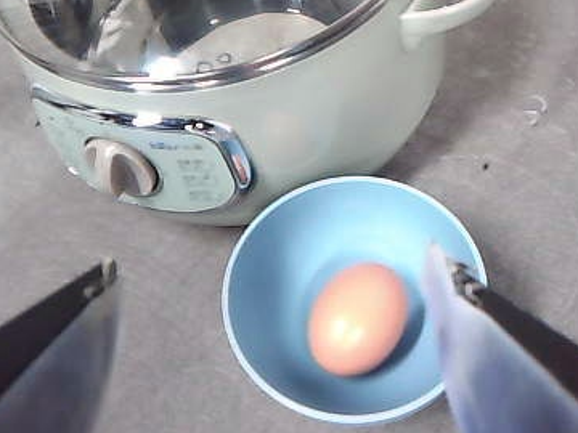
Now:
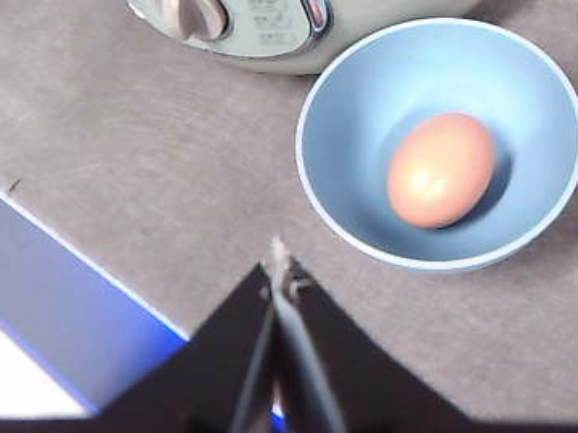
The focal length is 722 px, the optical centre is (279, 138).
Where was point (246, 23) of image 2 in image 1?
[175, 181]
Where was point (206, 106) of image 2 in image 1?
[135, 257]
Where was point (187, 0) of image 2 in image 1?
[119, 162]
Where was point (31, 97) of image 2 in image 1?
out of view
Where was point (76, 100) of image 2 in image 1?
[4, 252]
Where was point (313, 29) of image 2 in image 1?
[238, 186]
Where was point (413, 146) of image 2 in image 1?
[333, 297]
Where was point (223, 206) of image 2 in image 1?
[151, 359]
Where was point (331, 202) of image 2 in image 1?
[255, 354]
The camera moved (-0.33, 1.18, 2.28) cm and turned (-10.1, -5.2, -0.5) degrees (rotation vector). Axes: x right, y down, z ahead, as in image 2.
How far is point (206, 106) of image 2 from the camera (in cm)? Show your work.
Same point in image 1: (135, 257)
Lens distortion: small
Without the rotation = (135, 257) rotated by (10.1, 5.2, 0.5) degrees = (203, 127)
Disparity in y = 127 - 106 = 21 px
Pixels from centre = 127 - 138 = -11 px
Depth = (focal length × move down - pixels from centre × move ahead) / disparity = (722 × 1.18 - (-11) × 2.28) / 21 = (851.96 - (-25.08)) / 21 = 877.04 / 21 = 41.8 cm
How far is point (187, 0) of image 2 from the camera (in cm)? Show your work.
Same point in image 1: (119, 162)
Lens distortion: small
Without the rotation = (119, 162) rotated by (10.1, 5.2, 0.5) degrees = (186, 33)
Disparity in y = 33 - 0 = 33 px
Pixels from centre = 33 - 138 = -105 px
Depth = (focal length × move down - pixels from centre × move ahead) / disparity = (722 × 1.18 - (-105) × 2.28) / 33 = (851.96 - (-239.4)) / 33 = 1091.36 / 33 = 33.1 cm
